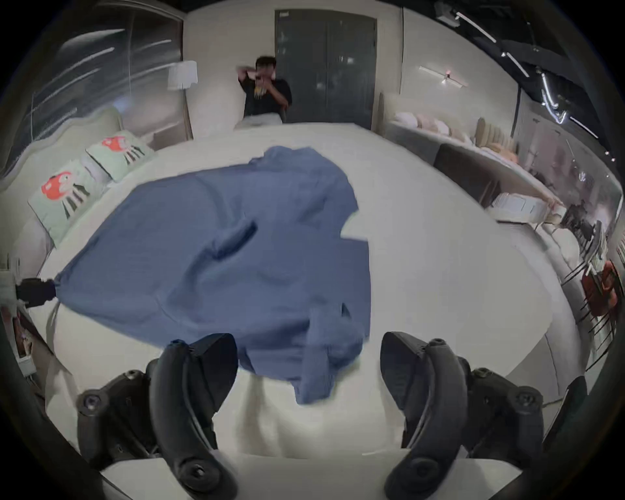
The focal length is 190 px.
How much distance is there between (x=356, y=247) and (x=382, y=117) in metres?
3.00

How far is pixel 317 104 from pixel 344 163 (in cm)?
261.6

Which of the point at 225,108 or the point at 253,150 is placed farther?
the point at 225,108

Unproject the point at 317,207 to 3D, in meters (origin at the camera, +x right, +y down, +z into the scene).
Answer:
(0.008, -0.066, 0.276)

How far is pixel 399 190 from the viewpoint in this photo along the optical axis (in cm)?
34.6

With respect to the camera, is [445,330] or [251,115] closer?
[445,330]

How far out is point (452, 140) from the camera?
159.1cm

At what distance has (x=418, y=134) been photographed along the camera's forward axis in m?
1.59

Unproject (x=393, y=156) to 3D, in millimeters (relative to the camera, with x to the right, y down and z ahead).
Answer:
(275, -321, 538)

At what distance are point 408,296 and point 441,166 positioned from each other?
1.79 meters

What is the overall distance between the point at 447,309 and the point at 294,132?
0.95 m

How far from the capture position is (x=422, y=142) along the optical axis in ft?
5.06

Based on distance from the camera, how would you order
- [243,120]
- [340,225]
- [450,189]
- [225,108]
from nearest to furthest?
[340,225], [450,189], [243,120], [225,108]

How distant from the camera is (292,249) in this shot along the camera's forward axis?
24.8 cm

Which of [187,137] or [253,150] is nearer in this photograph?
[253,150]

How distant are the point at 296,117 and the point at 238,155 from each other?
2.46 meters

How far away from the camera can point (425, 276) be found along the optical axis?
191 millimetres

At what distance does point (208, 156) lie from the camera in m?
0.57

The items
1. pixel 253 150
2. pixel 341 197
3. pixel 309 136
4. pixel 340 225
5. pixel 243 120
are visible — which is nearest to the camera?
pixel 340 225

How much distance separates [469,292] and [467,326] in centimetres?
5.1

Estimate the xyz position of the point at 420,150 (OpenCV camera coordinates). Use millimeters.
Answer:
(1174, -1095, 1600)

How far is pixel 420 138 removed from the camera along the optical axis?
1.55 m

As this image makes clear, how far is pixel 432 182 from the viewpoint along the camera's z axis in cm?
40.4
